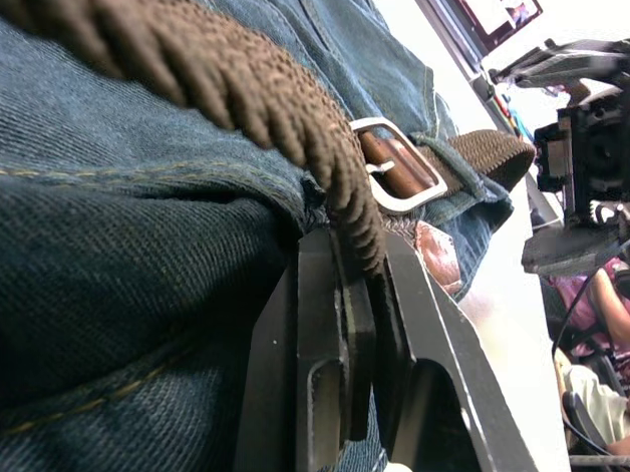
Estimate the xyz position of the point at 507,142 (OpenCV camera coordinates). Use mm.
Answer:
(108, -52, 220)

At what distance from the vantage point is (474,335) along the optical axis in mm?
62

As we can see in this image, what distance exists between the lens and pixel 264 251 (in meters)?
0.084

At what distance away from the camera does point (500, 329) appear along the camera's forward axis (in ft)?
0.841

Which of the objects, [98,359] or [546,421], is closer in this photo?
[98,359]

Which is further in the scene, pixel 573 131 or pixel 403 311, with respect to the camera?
pixel 573 131

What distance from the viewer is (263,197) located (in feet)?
0.288

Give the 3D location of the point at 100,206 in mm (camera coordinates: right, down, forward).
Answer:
(-35, -5, 63)

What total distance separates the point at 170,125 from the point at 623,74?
7.64 inches

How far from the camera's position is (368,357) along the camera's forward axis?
63mm

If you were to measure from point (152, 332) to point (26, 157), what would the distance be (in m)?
0.038

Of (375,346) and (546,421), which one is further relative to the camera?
(546,421)

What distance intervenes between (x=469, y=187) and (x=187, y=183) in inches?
5.95

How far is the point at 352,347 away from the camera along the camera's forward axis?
0.201ft

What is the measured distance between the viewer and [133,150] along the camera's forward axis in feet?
0.285

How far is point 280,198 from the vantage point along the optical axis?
0.092 m

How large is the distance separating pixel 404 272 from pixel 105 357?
5.2 centimetres
